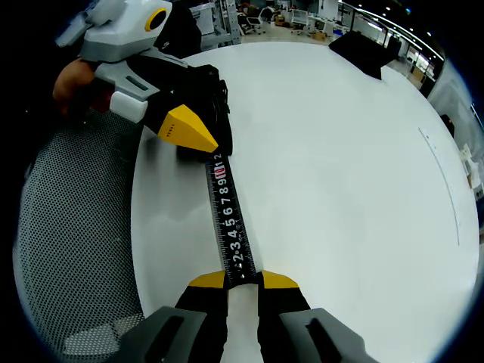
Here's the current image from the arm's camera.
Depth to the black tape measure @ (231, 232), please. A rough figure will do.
12 cm, roughly.

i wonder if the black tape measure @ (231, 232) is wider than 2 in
no

